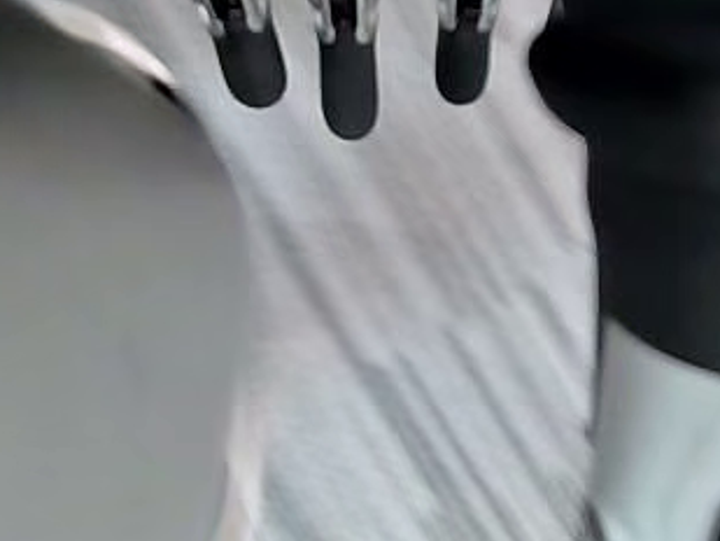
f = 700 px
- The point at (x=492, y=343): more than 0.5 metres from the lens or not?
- Yes
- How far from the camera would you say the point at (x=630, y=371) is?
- 0.067 metres
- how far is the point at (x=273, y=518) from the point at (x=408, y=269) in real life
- 0.236 metres
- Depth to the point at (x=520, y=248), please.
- 0.673 metres
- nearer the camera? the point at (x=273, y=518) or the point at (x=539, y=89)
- The point at (x=539, y=89)
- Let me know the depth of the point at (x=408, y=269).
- 0.636 metres
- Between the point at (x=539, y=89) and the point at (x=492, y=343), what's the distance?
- 0.605 metres
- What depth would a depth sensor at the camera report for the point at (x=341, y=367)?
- 0.612 metres
